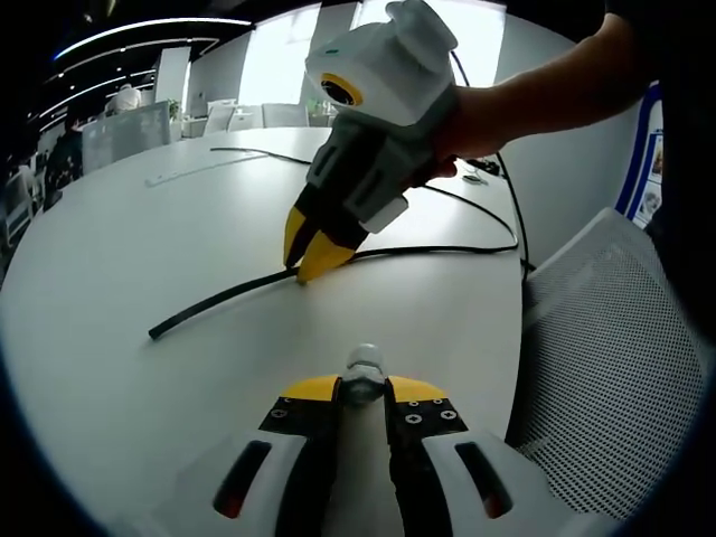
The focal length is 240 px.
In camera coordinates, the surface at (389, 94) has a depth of 3.6 in.
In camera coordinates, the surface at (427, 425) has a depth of 2.6 in.
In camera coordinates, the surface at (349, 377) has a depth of 4.5 in.
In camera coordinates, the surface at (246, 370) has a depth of 4.6 in.
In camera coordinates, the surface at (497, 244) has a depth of 13.2 in.
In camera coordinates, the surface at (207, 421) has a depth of 3.4 in.
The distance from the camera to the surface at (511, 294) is 9.2 in.
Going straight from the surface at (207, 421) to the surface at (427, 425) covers 4.3 in.
